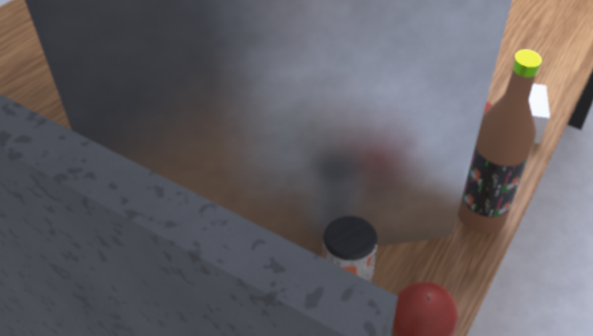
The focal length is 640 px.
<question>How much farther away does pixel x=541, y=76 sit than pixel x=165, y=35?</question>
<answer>55.2 cm.</answer>
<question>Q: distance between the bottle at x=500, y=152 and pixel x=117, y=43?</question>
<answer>47.4 cm.</answer>
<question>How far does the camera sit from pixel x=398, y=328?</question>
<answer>78.2 cm.</answer>
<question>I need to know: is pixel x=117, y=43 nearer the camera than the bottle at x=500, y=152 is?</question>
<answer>Yes.</answer>
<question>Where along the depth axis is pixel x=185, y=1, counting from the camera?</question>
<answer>59.4 cm.</answer>
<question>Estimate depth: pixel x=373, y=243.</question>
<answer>77.6 cm.</answer>
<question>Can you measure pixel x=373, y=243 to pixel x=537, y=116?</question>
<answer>42.0 cm.</answer>
